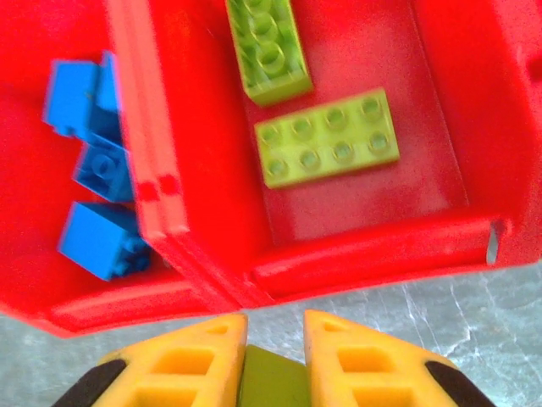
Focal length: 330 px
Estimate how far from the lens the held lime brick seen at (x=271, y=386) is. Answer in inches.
Somewhere near 3.0 in.
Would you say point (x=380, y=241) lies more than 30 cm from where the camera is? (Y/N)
N
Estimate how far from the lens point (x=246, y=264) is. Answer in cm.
Roughly 14.1 cm.
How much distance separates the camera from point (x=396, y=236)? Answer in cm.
Close to 12.2 cm.
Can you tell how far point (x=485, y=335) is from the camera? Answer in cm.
Estimated at 15.2 cm.
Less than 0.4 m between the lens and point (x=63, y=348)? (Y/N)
Y
